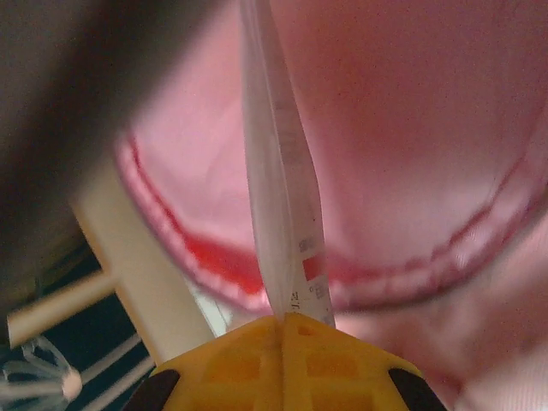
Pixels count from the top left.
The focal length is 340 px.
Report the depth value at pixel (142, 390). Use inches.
Along the camera's viewing axis, pixel (142, 390) is 2.3 in out.

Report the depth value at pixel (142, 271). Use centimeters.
From the viewpoint of this photo, pixel (142, 271) is 69.4 cm away.

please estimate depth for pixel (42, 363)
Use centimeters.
The distance from the camera to pixel (42, 363) is 59.2 cm.

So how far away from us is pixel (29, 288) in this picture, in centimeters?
From where the picture was taken, pixel (29, 288) is about 60.4 cm away.

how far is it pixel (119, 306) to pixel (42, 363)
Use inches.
From pixel (119, 306) to pixel (42, 363) it is 5.9 in.

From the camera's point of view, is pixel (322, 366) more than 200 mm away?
no

